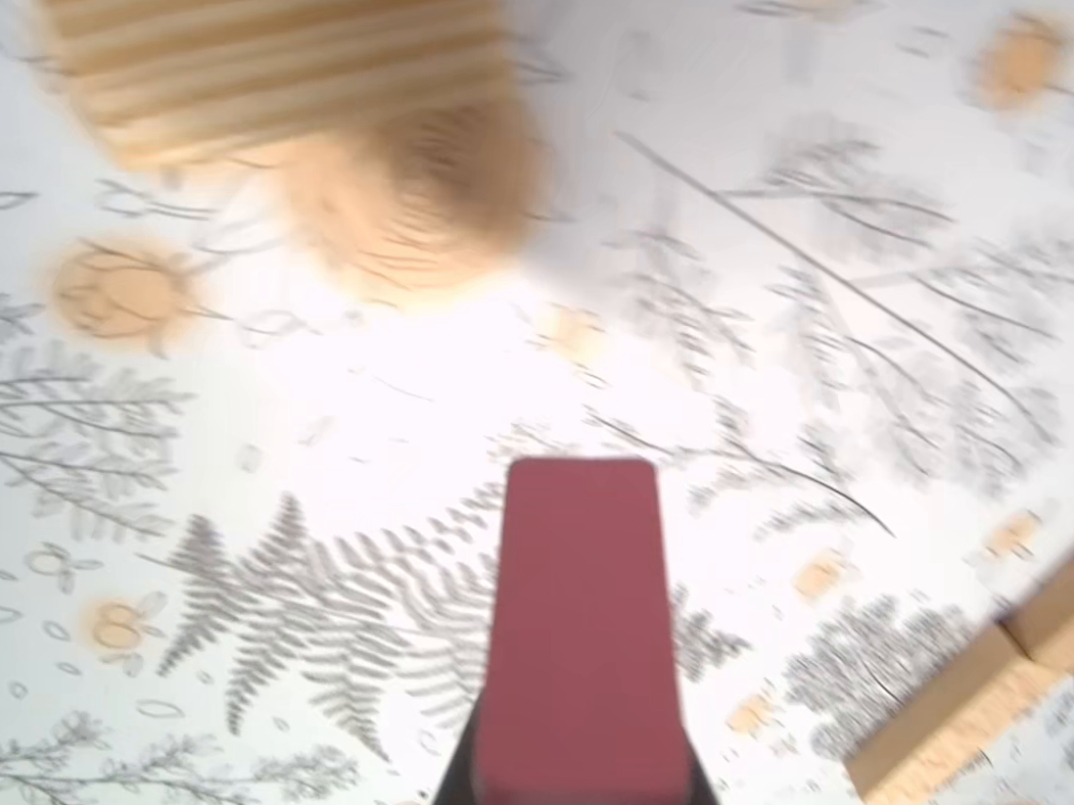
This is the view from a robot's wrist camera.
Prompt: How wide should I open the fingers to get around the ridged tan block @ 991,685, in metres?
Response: approx. 0.027 m

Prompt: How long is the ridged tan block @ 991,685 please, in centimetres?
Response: approx. 7.3 cm

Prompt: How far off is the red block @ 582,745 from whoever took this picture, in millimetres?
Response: approx. 61 mm

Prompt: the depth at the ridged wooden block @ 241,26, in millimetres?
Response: approx. 95 mm

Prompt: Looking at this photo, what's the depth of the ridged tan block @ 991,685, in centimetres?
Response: approx. 21.7 cm

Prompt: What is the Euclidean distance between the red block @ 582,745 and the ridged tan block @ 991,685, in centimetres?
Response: approx. 21.8 cm

